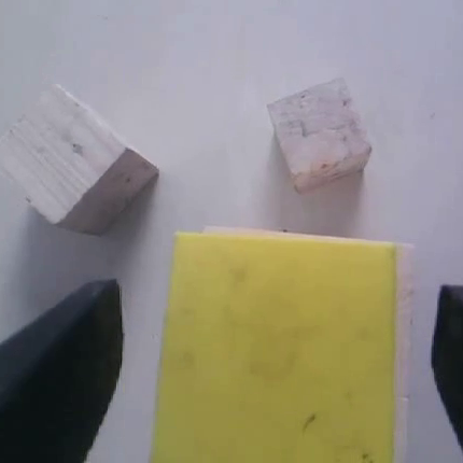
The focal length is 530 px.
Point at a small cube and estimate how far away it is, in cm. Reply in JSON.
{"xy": [80, 177], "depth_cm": 24.3}
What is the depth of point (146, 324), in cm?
27.6
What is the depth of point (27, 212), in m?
0.294
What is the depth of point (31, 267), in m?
0.288
